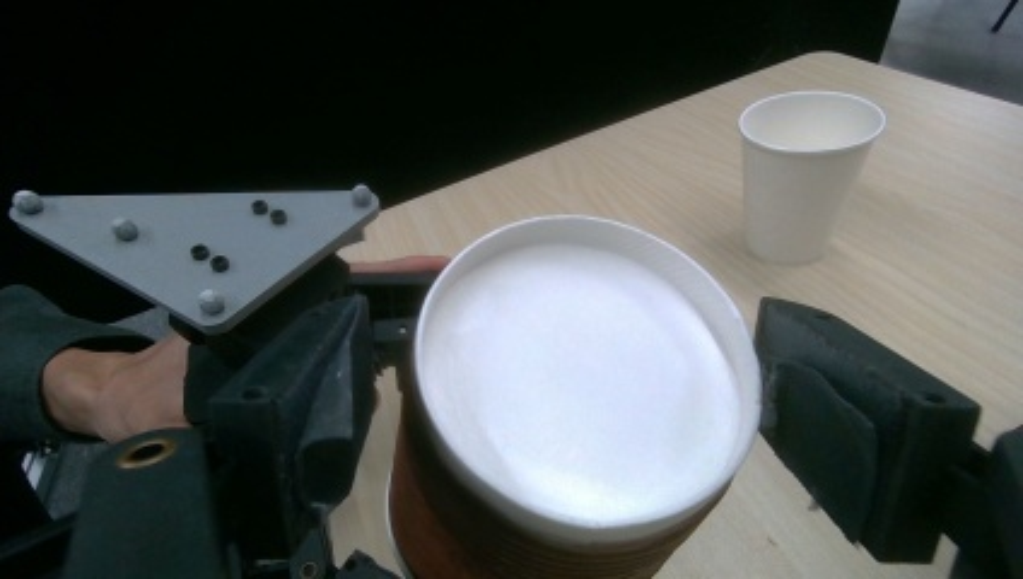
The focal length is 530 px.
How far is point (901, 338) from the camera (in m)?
0.289
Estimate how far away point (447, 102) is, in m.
0.811
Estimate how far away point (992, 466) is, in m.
0.061
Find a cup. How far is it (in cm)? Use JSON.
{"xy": [811, 129], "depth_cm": 33.2}
